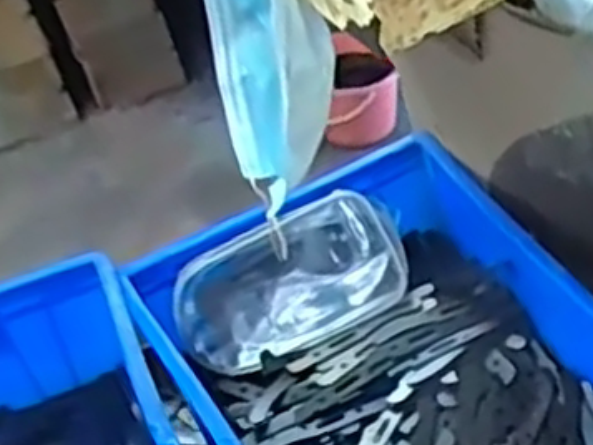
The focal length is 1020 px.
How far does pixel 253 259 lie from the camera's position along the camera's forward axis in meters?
0.87

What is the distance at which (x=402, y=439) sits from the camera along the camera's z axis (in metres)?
0.77

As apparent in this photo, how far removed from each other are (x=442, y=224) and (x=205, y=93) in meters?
1.25

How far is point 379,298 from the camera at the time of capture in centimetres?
86.4

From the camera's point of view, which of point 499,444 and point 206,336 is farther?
point 206,336

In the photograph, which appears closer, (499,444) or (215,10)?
(215,10)

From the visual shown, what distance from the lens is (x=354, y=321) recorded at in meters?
0.86

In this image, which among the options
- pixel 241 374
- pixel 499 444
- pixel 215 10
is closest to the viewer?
pixel 215 10

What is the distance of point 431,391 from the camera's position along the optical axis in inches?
31.00

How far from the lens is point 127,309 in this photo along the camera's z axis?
857mm

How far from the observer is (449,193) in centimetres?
90.5

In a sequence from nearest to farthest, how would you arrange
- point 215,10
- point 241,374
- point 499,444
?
point 215,10 < point 499,444 < point 241,374

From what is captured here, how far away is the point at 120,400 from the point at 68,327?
0.252 ft

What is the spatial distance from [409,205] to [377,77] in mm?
1059

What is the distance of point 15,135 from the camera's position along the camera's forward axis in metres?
2.35

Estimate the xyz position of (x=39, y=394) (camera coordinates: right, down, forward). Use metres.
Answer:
(-0.220, 0.150, 0.916)

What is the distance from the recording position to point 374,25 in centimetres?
54.0

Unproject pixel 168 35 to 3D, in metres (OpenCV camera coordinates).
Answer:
(-0.244, -0.363, 2.111)

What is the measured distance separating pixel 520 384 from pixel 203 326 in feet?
0.90

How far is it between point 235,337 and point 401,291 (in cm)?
14.5

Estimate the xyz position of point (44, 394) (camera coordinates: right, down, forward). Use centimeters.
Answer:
(-21.6, 15.1, 91.8)

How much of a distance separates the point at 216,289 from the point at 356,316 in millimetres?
118
